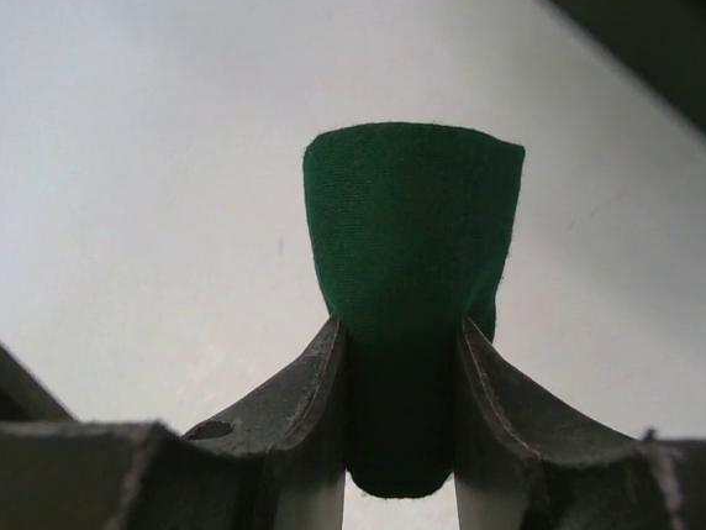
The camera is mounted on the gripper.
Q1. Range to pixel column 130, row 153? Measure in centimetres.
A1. About 36.8 cm.

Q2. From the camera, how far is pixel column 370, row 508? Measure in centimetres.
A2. About 30.6 cm.

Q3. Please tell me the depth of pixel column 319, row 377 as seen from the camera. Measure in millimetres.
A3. About 98 mm.

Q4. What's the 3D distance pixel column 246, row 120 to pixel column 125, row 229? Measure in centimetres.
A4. About 10.7 cm.

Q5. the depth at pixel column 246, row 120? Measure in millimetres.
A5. About 350 mm.

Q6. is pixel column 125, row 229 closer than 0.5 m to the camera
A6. Yes.

